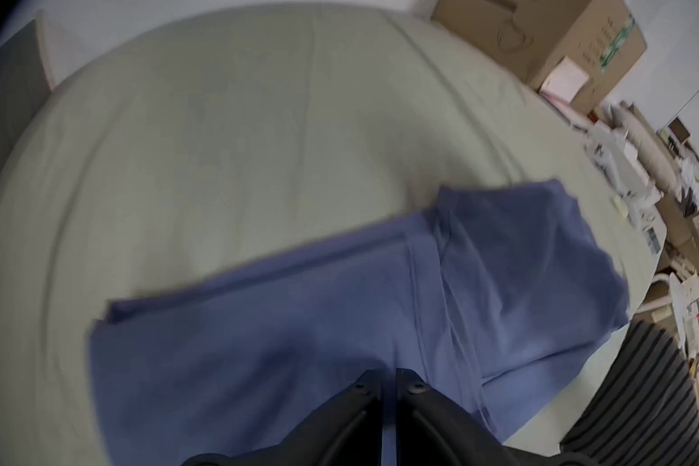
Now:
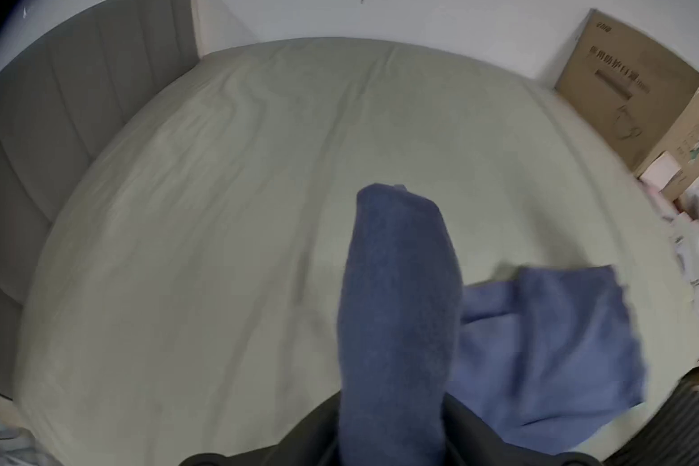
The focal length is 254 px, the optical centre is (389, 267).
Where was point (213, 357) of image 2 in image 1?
out of view
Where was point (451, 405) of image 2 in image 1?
on the gripper
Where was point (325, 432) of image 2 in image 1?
on the gripper
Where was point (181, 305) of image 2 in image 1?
out of view
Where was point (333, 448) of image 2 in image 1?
on the gripper
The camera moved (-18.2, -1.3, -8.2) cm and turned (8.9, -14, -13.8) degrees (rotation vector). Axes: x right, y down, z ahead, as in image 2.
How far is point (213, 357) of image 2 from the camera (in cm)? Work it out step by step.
Match in image 1: out of view, so can't triangulate
Depth by eye ~ 16.2 cm
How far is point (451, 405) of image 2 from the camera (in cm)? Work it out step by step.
Match in image 1: it moves with the camera, so can't triangulate
Depth by eye ~ 7.6 cm
